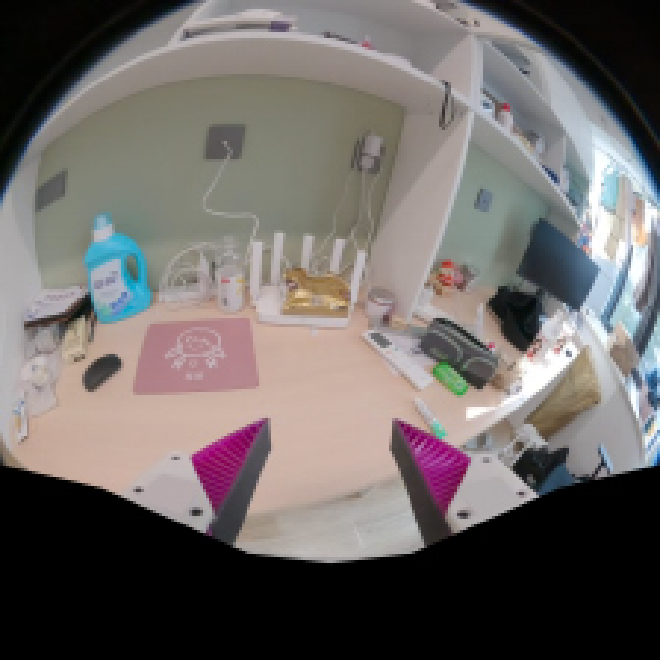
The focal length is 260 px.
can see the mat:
Y
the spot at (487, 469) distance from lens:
83 mm
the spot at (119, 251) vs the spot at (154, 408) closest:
the spot at (154, 408)
